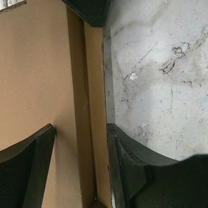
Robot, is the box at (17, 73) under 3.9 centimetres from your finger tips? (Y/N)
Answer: N.
